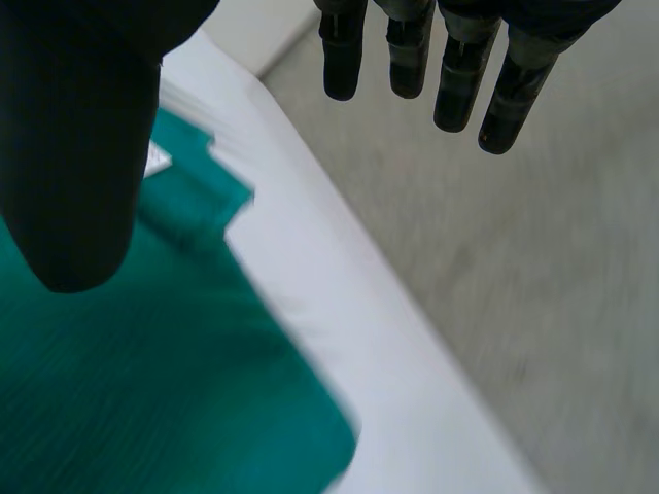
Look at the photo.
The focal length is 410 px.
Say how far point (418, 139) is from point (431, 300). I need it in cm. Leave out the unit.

27.8

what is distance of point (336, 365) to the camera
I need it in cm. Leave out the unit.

33.0

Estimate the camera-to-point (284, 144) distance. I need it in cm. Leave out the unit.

68.4

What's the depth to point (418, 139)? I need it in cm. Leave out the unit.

70.8

